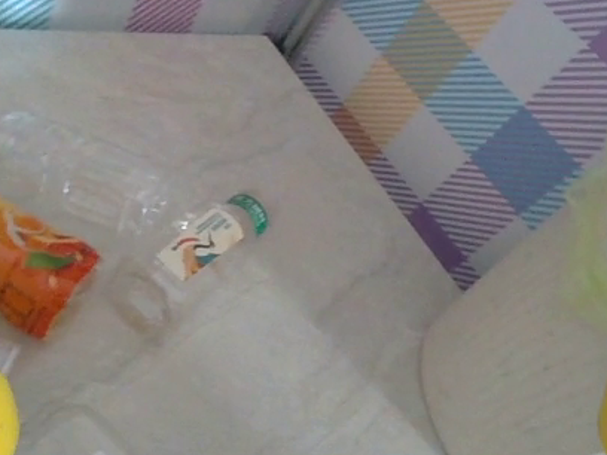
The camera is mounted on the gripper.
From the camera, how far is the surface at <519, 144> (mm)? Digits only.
639
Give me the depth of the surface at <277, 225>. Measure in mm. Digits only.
553
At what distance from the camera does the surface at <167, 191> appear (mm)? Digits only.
471
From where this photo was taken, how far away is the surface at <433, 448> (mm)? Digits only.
492
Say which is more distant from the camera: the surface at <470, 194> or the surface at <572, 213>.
surface at <470, 194>
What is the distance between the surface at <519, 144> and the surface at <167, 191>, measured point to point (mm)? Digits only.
392
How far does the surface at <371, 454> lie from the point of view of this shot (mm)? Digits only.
457
